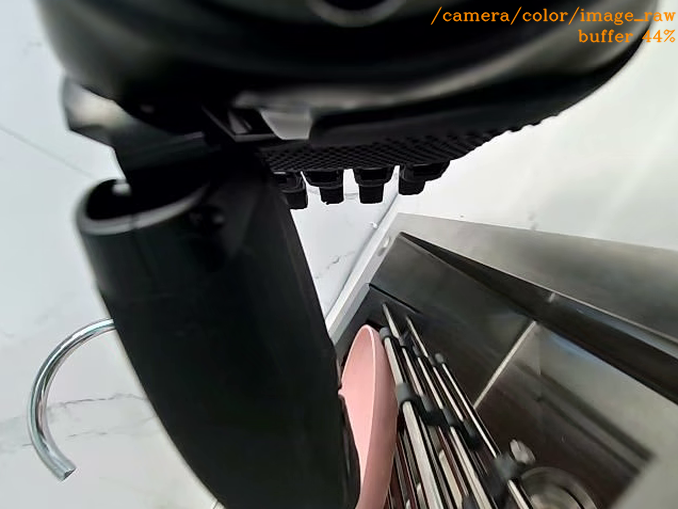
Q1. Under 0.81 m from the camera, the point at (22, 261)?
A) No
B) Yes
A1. B) Yes

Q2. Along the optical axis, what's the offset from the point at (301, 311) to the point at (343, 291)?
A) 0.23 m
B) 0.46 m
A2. B) 0.46 m

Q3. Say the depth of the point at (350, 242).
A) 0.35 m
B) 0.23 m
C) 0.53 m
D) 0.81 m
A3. C) 0.53 m

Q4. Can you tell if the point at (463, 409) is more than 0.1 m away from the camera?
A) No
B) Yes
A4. B) Yes

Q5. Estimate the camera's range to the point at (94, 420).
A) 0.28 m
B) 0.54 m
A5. B) 0.54 m

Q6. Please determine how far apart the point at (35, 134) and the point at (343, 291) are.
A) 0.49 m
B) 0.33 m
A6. A) 0.49 m

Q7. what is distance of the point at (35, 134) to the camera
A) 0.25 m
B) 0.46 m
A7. B) 0.46 m

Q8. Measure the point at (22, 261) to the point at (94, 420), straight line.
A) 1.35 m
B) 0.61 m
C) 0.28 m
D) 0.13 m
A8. C) 0.28 m

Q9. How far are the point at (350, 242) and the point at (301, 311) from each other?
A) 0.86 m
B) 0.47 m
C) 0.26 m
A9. B) 0.47 m

